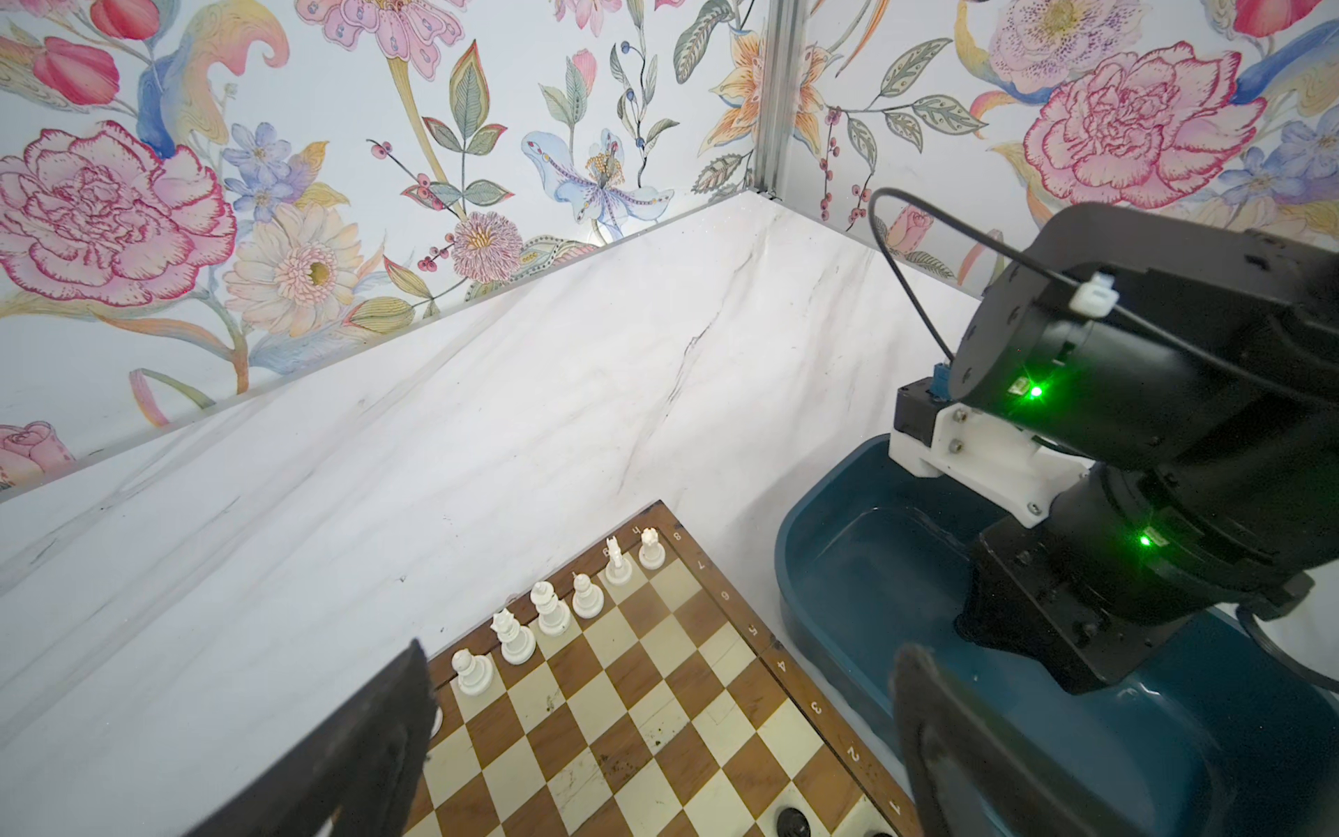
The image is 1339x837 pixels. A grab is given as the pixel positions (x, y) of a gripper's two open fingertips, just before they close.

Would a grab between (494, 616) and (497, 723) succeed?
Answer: No

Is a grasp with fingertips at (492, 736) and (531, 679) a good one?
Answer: No

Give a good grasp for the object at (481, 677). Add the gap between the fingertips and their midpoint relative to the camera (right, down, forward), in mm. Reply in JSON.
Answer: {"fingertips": [[451, 706], [499, 647]], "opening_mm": 36, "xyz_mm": [-109, 146, 273]}

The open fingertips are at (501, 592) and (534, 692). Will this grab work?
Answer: Yes

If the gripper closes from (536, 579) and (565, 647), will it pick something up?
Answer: Yes

